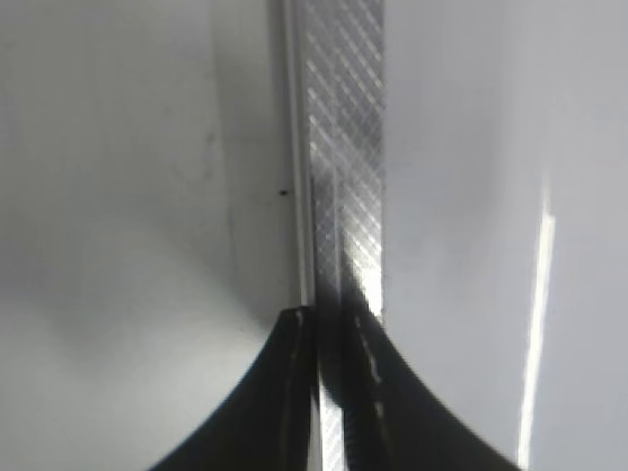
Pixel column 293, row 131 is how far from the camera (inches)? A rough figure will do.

4

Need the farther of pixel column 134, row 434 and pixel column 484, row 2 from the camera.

pixel column 134, row 434

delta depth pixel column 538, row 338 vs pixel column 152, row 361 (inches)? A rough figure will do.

1

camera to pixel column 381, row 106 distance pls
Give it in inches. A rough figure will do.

4

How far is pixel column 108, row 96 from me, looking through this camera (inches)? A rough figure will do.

4

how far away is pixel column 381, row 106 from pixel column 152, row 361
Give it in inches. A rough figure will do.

3

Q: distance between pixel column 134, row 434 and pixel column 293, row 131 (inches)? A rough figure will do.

3

